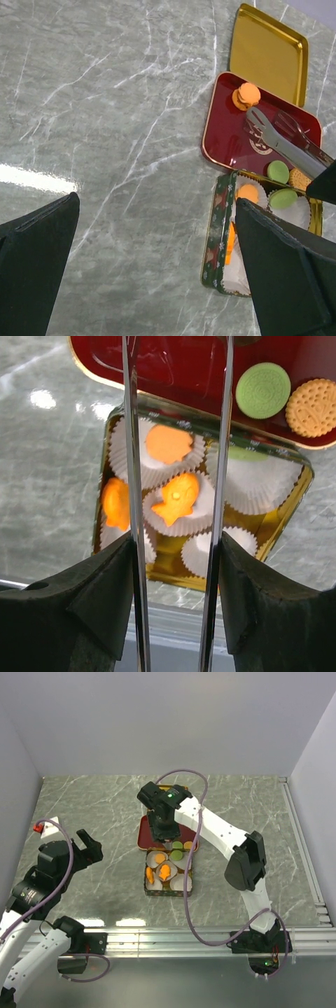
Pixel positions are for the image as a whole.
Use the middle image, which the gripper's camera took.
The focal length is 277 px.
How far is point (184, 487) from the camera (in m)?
0.265
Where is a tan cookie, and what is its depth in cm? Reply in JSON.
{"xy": [315, 407], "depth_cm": 22.9}
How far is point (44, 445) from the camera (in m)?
0.273
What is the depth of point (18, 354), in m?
0.230
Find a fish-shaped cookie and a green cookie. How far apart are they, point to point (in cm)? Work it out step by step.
Fish-shaped cookie: pixel (177, 498), depth ≈ 27.1 cm
Green cookie: pixel (263, 390), depth ≈ 22.6 cm
Gap in the image plane ≈ 11.4 cm
Depth gap = 27.1 − 22.6 = 4.5 cm
Distance = √(gap in the image plane² + depth gap²) = √(11.4² + 4.5²) = 12.3 cm
